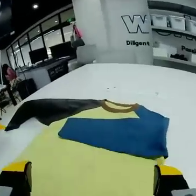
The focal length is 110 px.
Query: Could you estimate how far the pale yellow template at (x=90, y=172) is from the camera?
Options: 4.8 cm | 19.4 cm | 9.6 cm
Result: 19.4 cm
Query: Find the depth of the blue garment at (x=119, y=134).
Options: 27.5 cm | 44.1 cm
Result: 27.5 cm
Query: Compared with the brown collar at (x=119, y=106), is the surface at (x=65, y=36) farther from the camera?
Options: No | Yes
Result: Yes
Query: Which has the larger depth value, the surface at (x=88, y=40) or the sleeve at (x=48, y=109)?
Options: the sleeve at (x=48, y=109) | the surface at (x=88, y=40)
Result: the surface at (x=88, y=40)
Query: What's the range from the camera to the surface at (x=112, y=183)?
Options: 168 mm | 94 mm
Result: 168 mm
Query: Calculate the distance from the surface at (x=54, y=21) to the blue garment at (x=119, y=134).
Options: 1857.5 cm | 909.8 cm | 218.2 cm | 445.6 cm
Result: 445.6 cm
